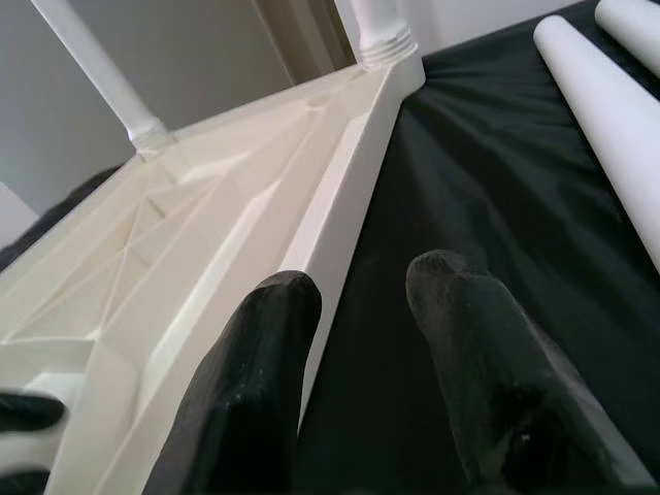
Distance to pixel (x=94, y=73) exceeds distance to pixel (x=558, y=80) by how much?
approximately 20.1 cm
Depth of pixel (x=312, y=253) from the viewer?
approximately 19.5 cm
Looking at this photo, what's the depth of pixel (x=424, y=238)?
approximately 22.4 cm
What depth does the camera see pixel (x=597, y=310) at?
approximately 15.2 cm
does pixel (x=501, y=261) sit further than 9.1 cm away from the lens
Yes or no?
yes
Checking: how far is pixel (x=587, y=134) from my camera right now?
approximately 21.4 cm
